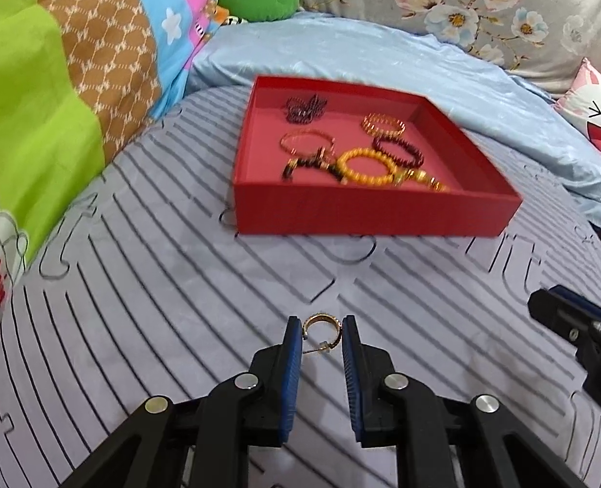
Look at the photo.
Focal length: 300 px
Please compare the spot at pixel column 247, row 283 and the blue quilt seen at column 491, row 96 and say which is nearer to the camera.
spot at pixel column 247, row 283

Which one is farther, camera-wise: the spot at pixel column 179, row 10 or the red tray seen at column 369, row 212?
spot at pixel column 179, row 10

Find the distance between the spot at pixel column 527, row 415 and the camera. [cm] Digits only.
13.4

